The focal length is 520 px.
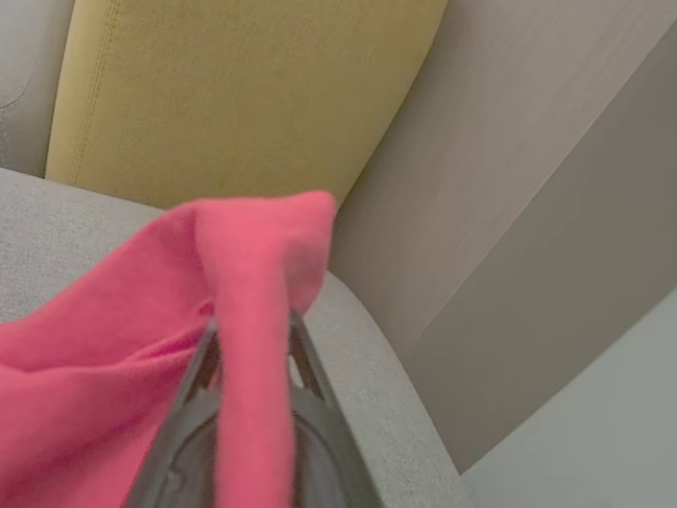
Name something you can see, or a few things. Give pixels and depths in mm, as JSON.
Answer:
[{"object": "beige wall panel", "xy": [572, 74], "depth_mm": 414}]

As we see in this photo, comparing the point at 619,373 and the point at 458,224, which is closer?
the point at 458,224

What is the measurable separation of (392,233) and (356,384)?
22.2 centimetres

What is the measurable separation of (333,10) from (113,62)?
18.9 cm

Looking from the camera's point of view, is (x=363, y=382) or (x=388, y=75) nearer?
(x=363, y=382)

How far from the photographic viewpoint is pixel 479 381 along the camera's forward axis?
0.572m

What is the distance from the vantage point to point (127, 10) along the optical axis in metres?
0.396

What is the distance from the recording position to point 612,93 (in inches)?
15.12

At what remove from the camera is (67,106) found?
0.463 metres

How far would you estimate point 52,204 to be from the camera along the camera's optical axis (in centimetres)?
32.7

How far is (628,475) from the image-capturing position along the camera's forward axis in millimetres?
557

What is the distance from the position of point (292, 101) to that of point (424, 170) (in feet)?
0.473

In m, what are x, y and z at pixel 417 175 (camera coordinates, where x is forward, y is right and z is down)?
(0.528, 0.075, -0.076)

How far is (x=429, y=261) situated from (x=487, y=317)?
7.4 centimetres

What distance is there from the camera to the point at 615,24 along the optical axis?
0.394 meters

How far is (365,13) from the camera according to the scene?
1.483 feet

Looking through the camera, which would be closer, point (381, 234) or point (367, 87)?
point (367, 87)

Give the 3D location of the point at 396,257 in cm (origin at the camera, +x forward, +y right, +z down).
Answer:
(52.8, 5.6, 0.4)
